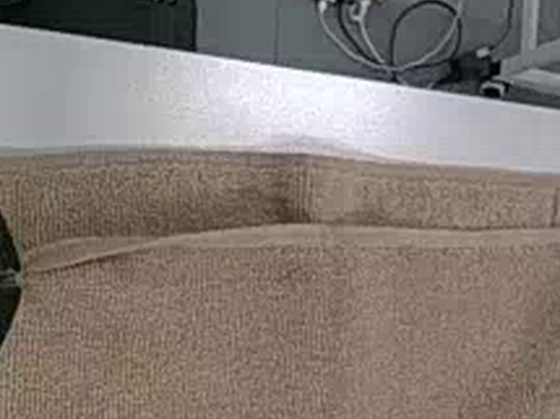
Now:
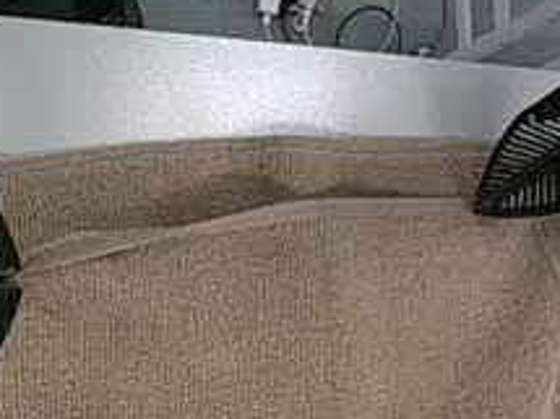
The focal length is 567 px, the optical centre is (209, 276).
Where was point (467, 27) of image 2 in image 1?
[532, 31]
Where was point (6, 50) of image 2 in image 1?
[47, 64]
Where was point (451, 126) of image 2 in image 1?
[494, 169]
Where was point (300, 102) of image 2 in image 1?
[340, 135]
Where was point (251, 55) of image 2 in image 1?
[294, 83]
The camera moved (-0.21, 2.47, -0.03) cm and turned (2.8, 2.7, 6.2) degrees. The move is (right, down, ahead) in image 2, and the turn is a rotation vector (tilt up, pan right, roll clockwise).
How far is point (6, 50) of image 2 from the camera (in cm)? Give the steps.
Same point in image 1: (47, 64)
Lens distortion: small
With the camera's turn undone = (47, 64) rotated by (-2.8, -2.7, -6.2) degrees = (0, 112)
Parallax in y = 112 - 50 = 62 px
Pixels from centre = 112 - 276 = -164 px
Depth = (focal length * move down - pixels from centre * move ahead) / parallax = (567 * 2.47 - (-164) * (-0.03)) / 62 = (1400.49 - 4.92) / 62 = 1395.57 / 62 = 22.5 cm
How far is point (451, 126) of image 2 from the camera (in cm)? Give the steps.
Same point in image 1: (494, 169)
Lens distortion: small
With the camera's turn undone = (494, 169) rotated by (-2.8, -2.7, -6.2) degrees = (448, 172)
Parallax in y = 172 - 126 = 46 px
Pixels from centre = 172 - 276 = -104 px
Depth = (focal length * move down - pixels from centre * move ahead) / parallax = (567 * 2.47 - (-104) * (-0.03)) / 46 = (1400.49 - 3.12) / 46 = 1397.37 / 46 = 30.4 cm
